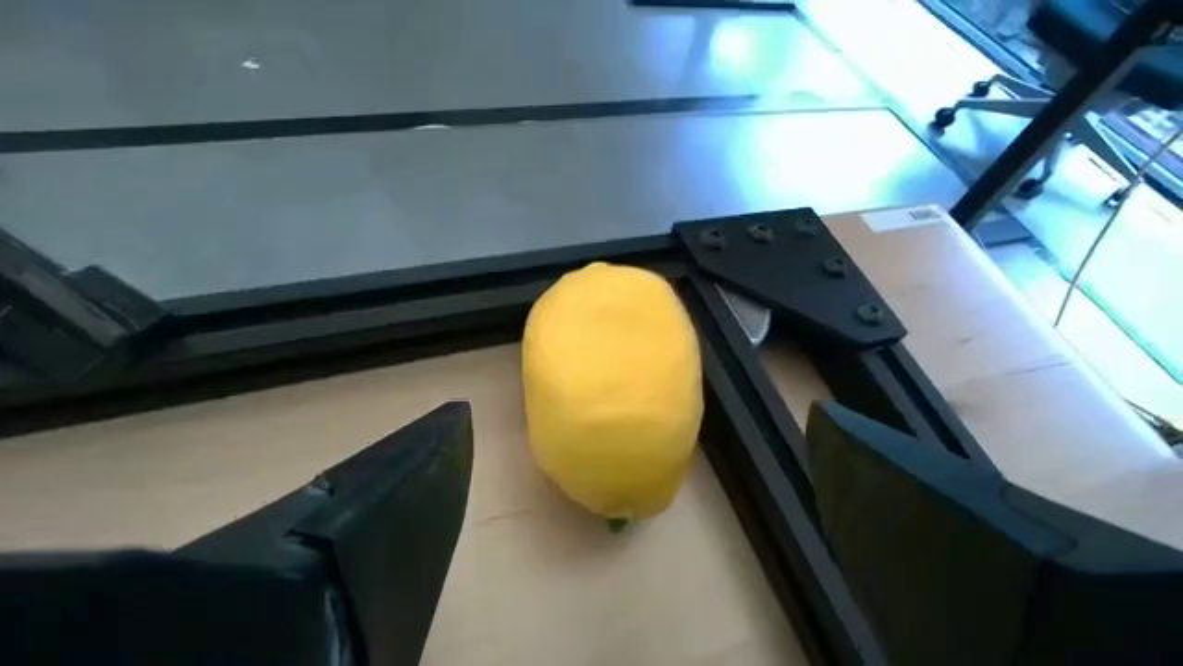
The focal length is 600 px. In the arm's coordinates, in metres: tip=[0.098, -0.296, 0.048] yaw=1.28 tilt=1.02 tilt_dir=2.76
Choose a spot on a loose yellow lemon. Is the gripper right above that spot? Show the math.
Loose yellow lemon: at (614, 391)
Spot straight below the gripper: (612, 515)
Offset right in the image ≈ -0.003 m
Offset up in the image ≈ 0.021 m
Image right, in the arm's axes = (cos(yaw), sin(yaw)) = (cos(1.28), sin(1.28)) = (0.287, 0.958)
Image up, in the arm's axes = (-sin(yaw), cos(yaw)) = (-0.958, 0.287)
Move = offset right · image right + offset up · image up = -0.003 · (0.287, 0.958) + 0.021 · (-0.958, 0.287) = (-0.021, 0.003) m
New position = tip + move = (0.098, -0.296) + (-0.021, 0.003) = (0.077, -0.293) m
Length of the move = √((-0.021)² + 0.003²) = 0.021 m
Lined up (within 0.02 m)? 0.021 ≥ 0.02, so no
